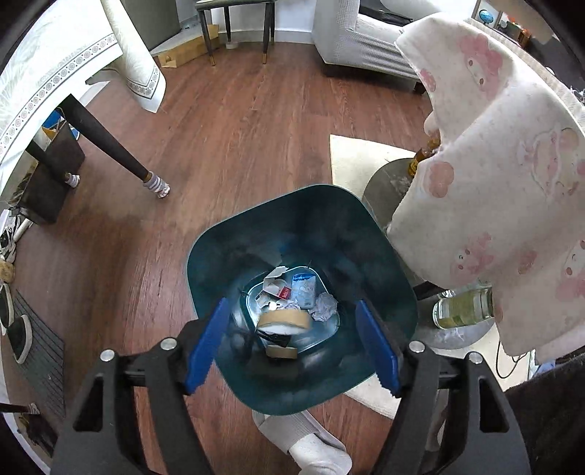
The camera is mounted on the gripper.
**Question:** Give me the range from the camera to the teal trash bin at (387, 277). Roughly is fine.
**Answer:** The teal trash bin at (387, 277) sits about 0.27 m away.

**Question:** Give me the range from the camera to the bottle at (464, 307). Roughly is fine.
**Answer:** The bottle at (464, 307) sits about 0.28 m away.

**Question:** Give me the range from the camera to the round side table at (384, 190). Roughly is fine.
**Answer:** The round side table at (384, 190) sits about 0.46 m away.

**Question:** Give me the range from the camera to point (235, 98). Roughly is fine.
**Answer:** Point (235, 98) sits about 0.77 m away.

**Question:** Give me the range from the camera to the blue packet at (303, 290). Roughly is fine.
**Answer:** The blue packet at (303, 290) sits about 0.47 m away.

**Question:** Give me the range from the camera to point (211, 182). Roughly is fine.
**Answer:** Point (211, 182) sits about 0.61 m away.

